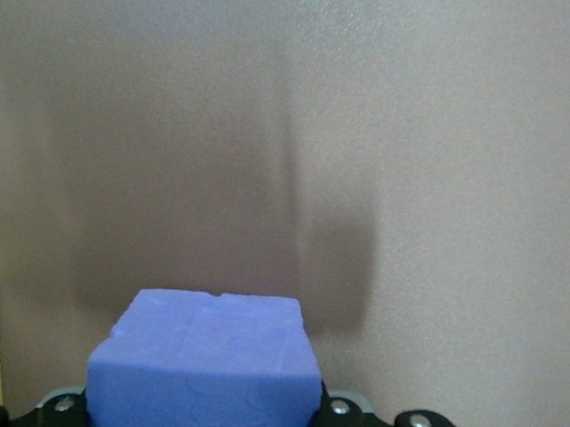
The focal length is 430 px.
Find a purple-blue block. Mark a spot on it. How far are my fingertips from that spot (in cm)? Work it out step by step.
Where the fingertips would meet: at (213, 380), depth ≈ 16.4 cm
Purple-blue block: at (204, 390), depth ≈ 10.8 cm
Forward = object depth - fingertip depth = 10.8 - 16.4 = -5.6 cm
Right of the fingertips ≈ 0.1 cm
Down from the fingertips ≈ -1.9 cm
Straight-line distance = sqrt(forward^2 + right^2 + down^2) = sqrt((-5.6)^2 + 0.1^2 + (-1.9)^2) = 5.9 cm
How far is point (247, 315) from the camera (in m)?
0.143
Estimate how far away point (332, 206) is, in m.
0.154
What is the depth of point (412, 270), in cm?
15.6
